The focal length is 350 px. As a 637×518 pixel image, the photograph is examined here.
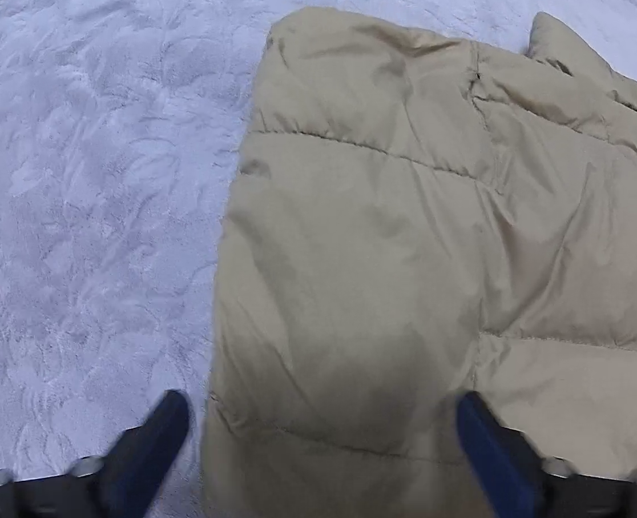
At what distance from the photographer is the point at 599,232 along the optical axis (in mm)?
131

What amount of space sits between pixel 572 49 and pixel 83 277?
0.398 metres

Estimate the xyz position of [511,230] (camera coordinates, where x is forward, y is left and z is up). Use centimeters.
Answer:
(13.2, -8.1, 1.4)

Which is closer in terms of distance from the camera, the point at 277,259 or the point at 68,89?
the point at 277,259

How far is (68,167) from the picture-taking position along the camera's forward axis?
0.656 ft

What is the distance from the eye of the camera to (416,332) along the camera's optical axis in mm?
125

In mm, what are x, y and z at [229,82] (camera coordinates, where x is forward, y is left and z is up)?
(217, 61, 123)

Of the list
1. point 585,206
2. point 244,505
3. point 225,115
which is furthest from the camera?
point 225,115

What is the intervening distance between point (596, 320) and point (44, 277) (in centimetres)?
31.2

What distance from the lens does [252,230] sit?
13.7cm

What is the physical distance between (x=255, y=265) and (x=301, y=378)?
0.046 metres

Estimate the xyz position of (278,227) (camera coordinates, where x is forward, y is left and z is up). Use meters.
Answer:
(0.135, 0.015, 0.012)

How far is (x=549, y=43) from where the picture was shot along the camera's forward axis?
7.78 inches

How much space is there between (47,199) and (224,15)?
0.196m

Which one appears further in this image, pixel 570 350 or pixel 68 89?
pixel 68 89

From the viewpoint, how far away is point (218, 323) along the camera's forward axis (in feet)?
0.434

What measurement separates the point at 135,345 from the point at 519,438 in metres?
0.184

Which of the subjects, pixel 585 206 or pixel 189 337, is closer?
pixel 585 206

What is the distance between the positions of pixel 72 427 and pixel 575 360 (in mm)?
268

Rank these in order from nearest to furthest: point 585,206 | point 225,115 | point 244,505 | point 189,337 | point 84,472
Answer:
point 84,472
point 244,505
point 585,206
point 189,337
point 225,115

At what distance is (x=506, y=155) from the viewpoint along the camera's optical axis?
0.145 m

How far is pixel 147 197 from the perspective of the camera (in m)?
0.197

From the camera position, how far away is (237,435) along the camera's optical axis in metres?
0.125
